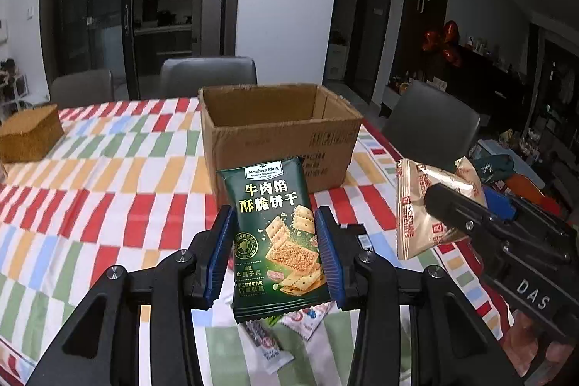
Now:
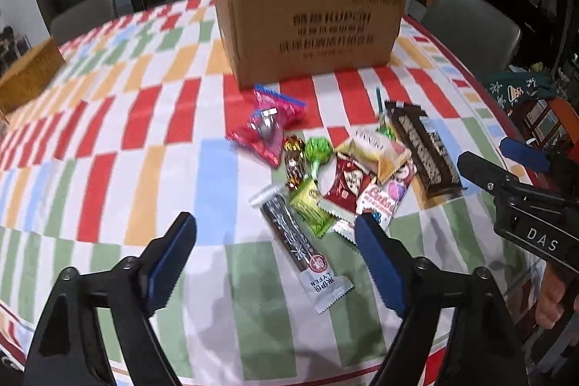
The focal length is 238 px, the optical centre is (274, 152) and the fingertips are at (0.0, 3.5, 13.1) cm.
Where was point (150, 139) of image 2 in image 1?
[147, 242]
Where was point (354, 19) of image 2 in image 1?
[311, 159]
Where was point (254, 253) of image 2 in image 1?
[223, 334]
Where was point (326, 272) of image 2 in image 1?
[274, 347]
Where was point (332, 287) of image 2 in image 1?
[278, 357]
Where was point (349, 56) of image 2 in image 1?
[306, 185]
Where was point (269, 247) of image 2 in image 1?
[235, 330]
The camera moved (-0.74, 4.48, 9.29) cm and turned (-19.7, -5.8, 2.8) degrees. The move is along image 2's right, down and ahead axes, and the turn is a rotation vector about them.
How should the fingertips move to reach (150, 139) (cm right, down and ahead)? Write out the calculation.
In image 1: (147, 242)
Lens distortion: too large to triangulate
Estimated depth ~ 24.7 cm
Right of the camera ~ -14.3 cm
Down from the camera ~ -1.5 cm
From the fingertips = (right, down, depth) - fingertips = (-14.3, -1.5, 24.7) - (0.0, 3.5, 13.1) = (-14.3, -5.0, 11.6) cm
Between the fingers? no
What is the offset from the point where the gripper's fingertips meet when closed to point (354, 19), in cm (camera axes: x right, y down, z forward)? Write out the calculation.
In image 1: (311, 159)
Lens distortion: too large to triangulate
Estimated depth ~ 24.0 cm
Right of the camera ~ 9.6 cm
Down from the camera ~ -15.9 cm
From the fingertips = (right, down, depth) - fingertips = (9.6, -15.9, 24.0) - (0.0, 3.5, 13.1) = (9.6, -19.4, 10.9) cm
Between the fingers? no
